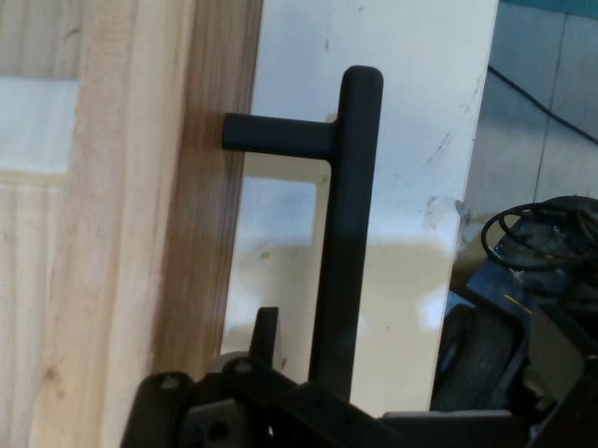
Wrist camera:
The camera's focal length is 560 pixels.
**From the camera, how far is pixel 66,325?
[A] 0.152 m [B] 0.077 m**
A

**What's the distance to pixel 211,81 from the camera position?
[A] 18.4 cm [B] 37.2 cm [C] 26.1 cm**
A

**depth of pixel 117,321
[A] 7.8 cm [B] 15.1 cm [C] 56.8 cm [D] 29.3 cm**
B

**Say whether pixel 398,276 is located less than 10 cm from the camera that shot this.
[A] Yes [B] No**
B

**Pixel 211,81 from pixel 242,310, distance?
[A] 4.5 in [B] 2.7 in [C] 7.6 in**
A

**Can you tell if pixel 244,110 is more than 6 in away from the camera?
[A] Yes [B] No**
A

